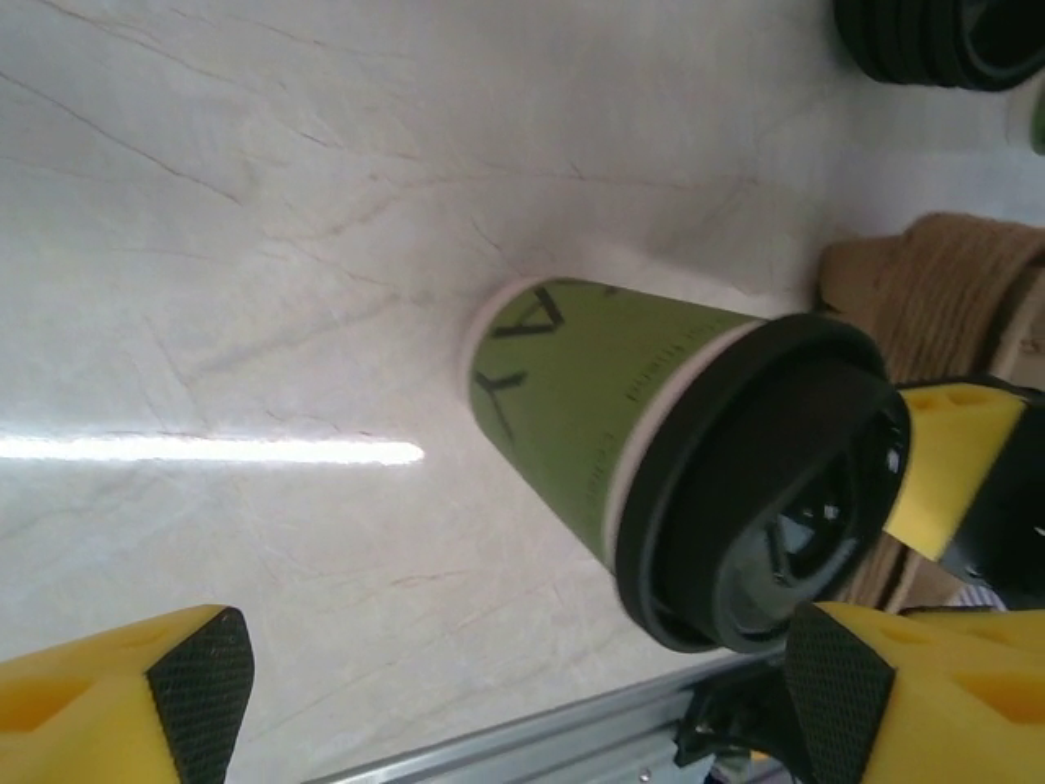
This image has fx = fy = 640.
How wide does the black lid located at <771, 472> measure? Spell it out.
Three inches.
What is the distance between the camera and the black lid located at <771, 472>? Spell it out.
Five inches.
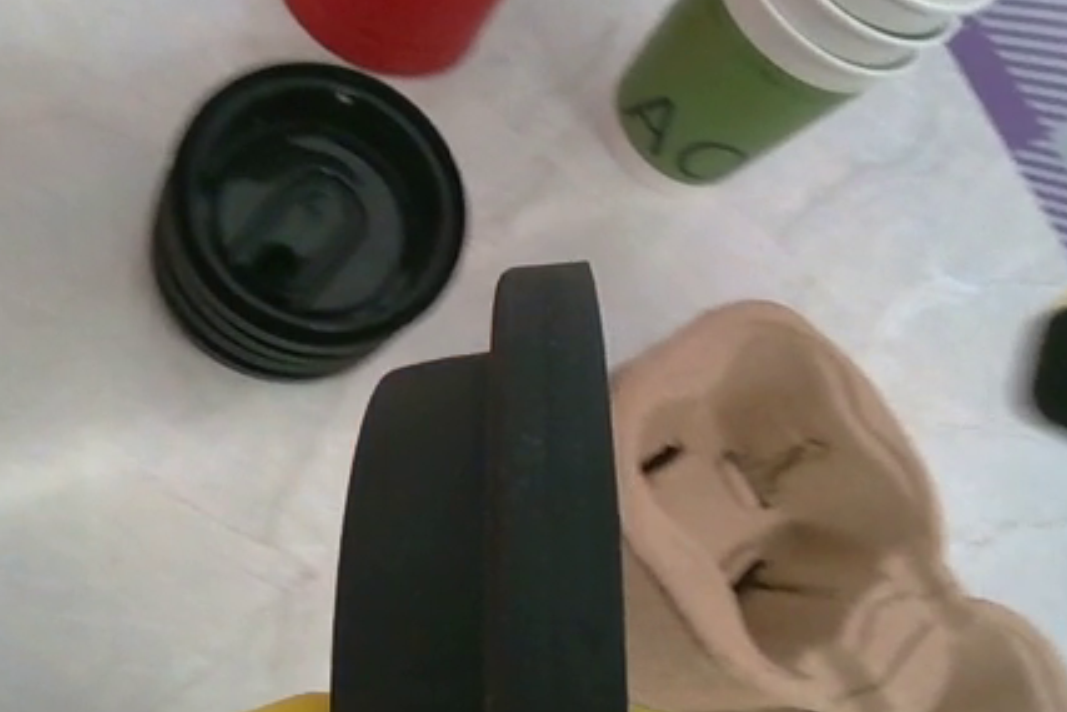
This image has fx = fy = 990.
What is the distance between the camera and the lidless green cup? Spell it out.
Fourteen inches.
